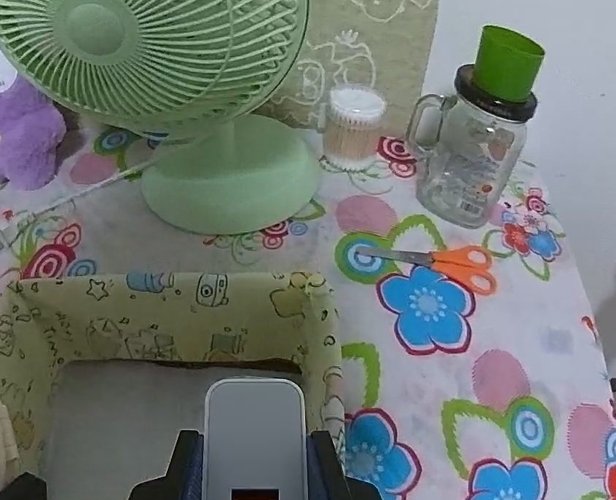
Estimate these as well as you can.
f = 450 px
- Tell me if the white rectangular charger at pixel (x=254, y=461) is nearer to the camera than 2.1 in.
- No.
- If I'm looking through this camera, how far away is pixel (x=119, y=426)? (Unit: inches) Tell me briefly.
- The depth of pixel (x=119, y=426) is 10.4 in.
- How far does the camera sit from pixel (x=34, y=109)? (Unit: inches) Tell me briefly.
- Pixel (x=34, y=109) has a depth from the camera of 15.1 in.
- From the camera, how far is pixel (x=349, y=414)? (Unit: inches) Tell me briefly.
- From the lens, pixel (x=349, y=414) is about 11.5 in away.
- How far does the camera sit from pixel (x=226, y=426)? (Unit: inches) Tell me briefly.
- Along the camera's viewing axis, pixel (x=226, y=426) is 4.4 in out.
